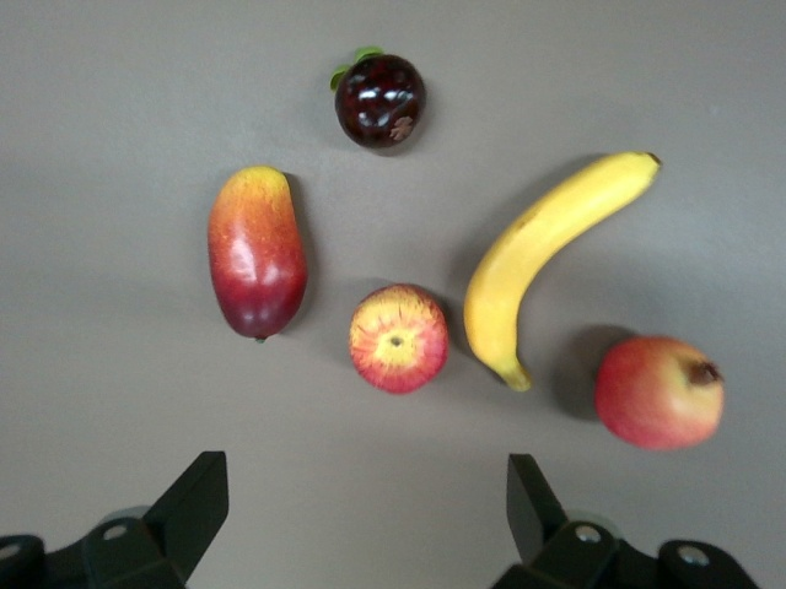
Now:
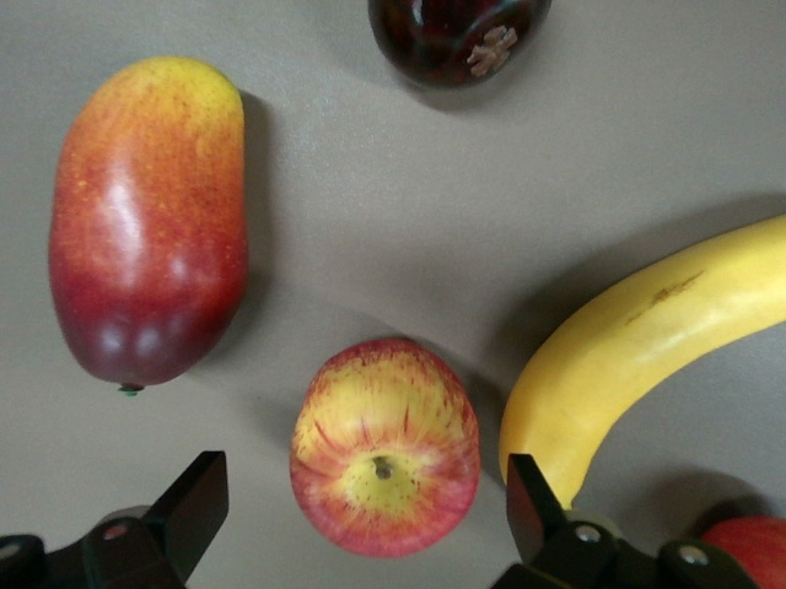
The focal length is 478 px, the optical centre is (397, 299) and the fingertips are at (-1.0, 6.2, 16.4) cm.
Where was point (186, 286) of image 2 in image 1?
[280, 276]
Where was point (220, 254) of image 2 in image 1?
[293, 257]
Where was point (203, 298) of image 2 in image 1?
[289, 281]
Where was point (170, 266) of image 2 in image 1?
[271, 267]
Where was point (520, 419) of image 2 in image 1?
[469, 311]
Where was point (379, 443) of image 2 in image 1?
[390, 327]
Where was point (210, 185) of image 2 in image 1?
[282, 224]
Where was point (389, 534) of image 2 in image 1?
[406, 375]
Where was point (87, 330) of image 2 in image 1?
[236, 309]
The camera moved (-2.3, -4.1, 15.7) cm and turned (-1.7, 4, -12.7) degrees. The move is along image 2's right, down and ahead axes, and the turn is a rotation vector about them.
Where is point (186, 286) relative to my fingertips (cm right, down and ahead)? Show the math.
In image 1: (280, 276)
Lens distortion: small
Without the rotation = (280, 276) rotated by (1.7, -4, 12.7) degrees = (254, 232)
Parallax in x = 254 - 186 = 68 px
Pixels from centre = 254 - 397 = -143 px
Depth = (focal length * move right - pixels from centre * move ahead) / parallax = (478 * (-2.3) - (-143) * 15.7) / 68 = (-1099.4 - (-2245.1)) / 68 = 1145.7 / 68 = 16.8 cm
Right of the camera = (x - centre x) * depth / focal length = (186 - 397) * 16.8 / 478 = -7.4 cm
Down from the camera = (y - centre y) * depth / focal length = (286 - 299) * 16.8 / 478 = -0.5 cm
From the fingertips = (right, down, depth) - fingertips = (-7.4, -0.5, 16.8) - (-1.0, 6.2, 16.4) = (-6.4, -6.7, 0.4) cm
If I closed now, would that point be between the fingertips? no
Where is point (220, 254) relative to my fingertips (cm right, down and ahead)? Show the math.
In image 1: (293, 257)
Lens distortion: small
Without the rotation = (293, 257) rotated by (1.7, -4, 12.7) degrees = (271, 216)
Parallax in x = 271 - 220 = 51 px
Pixels from centre = 271 - 397 = -126 px
Depth = (focal length * move right - pixels from centre * move ahead) / parallax = (478 * (-2.3) - (-126) * 15.7) / 51 = (-1099.4 - (-1978.2)) / 51 = 878.8 / 51 = 17.2 cm
Right of the camera = (x - centre x) * depth / focal length = (220 - 397) * 17.2 / 478 = -6.4 cm
Down from the camera = (y - centre y) * depth / focal length = (254 - 299) * 17.2 / 478 = -1.6 cm
From the fingertips = (right, down, depth) - fingertips = (-6.4, -1.6, 17.2) - (-1.0, 6.2, 16.4) = (-5.4, -7.8, 0.8) cm
If I closed now, would that point be between the fingertips? no
